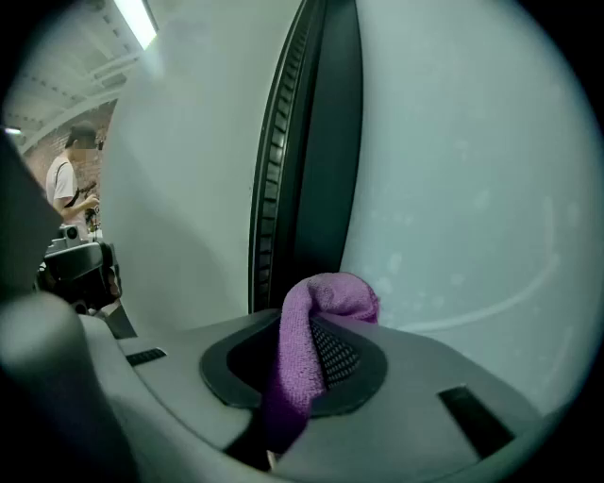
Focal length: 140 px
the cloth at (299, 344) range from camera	7.9cm.
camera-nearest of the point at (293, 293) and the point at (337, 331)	The point at (337, 331).
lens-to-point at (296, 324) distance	9.0cm.
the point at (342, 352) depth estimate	6.1cm.
